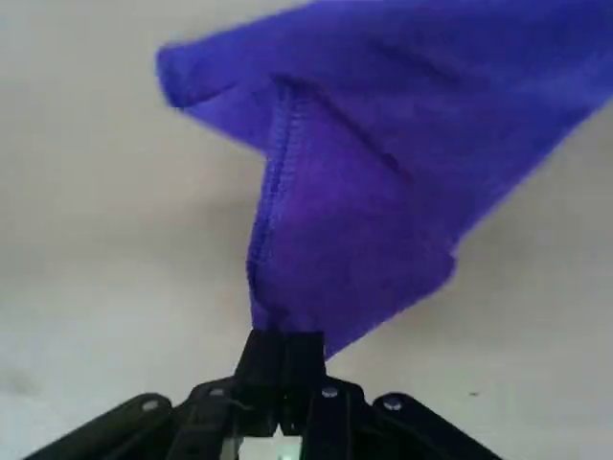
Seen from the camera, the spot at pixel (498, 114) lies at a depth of 19.5cm.
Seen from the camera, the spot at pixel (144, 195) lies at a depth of 26.1cm.
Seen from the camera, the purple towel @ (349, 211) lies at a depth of 23.6cm.
